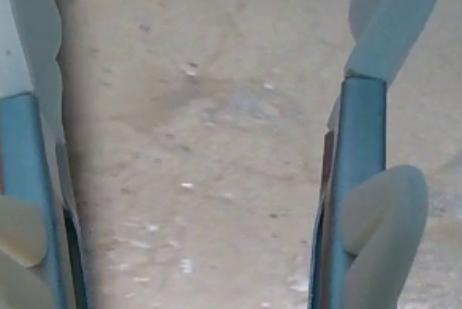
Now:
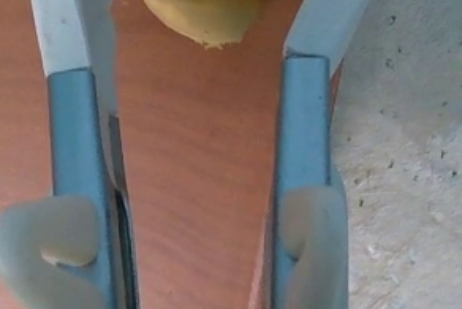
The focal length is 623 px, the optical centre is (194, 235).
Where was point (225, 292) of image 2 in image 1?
hidden
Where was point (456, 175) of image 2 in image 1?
[188, 149]
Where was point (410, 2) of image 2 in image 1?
[101, 35]
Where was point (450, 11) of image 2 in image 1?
[131, 32]
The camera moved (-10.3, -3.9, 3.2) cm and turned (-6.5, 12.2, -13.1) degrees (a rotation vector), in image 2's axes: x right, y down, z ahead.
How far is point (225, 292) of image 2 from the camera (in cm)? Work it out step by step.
Match in image 1: hidden, so can't triangulate
Depth by eye ≈ 16.8 cm
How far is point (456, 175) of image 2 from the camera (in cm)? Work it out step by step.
Match in image 1: (188, 149)
Lens distortion: small
Corrected for the turn = (188, 149) rotated by (6.5, -12.2, 13.1) degrees = (82, 58)
Parallax in x = 82 - 456 = -374 px
Pixels from centre = 82 - 194 = -112 px
Depth = (focal length · move right - pixels from centre · move ahead) / parallax = (623 · (-10.3) - (-112) · 3.2) / (-374) = (-6416.9 - (-358.4)) / (-374) = -6058.5 / (-374) = 16.2 cm
